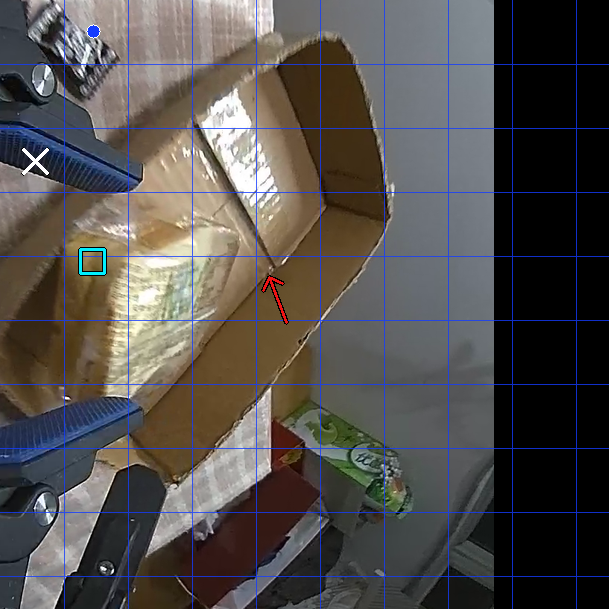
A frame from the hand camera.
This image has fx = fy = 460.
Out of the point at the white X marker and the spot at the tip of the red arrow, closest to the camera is the point at the white X marker.
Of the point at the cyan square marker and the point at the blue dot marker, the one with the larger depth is the point at the blue dot marker.
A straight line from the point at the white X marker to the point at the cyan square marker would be 0.08 meters long.
